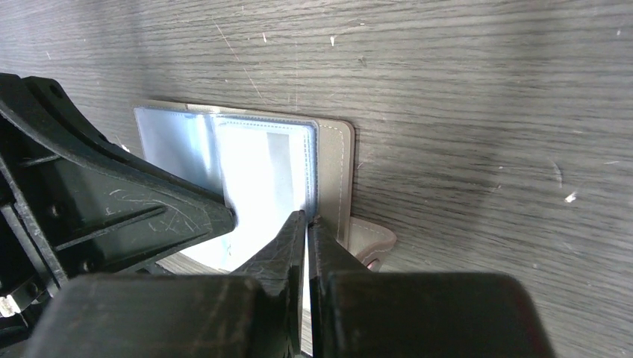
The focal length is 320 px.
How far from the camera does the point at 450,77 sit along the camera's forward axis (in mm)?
103

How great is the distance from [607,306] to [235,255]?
6.60 inches

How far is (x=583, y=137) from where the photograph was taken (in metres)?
0.09

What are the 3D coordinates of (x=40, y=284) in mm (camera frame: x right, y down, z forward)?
(-119, 44, 139)

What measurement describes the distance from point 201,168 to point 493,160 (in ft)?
0.48

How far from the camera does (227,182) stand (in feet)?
0.57

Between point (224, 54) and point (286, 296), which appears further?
point (224, 54)

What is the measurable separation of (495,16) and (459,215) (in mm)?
64

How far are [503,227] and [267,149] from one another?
0.10m

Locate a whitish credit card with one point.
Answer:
(262, 167)

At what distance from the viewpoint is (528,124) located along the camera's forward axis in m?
0.10

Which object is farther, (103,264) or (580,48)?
(103,264)

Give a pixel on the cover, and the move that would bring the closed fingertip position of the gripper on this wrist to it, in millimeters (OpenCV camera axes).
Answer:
(336, 171), offset (13, -23, -11)

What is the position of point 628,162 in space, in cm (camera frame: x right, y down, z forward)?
(8.4, -0.6, 8.5)

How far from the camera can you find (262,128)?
0.15 meters

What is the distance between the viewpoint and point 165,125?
192mm

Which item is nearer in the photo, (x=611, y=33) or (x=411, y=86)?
(x=611, y=33)

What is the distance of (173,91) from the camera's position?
0.19m

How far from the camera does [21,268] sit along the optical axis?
0.445 ft
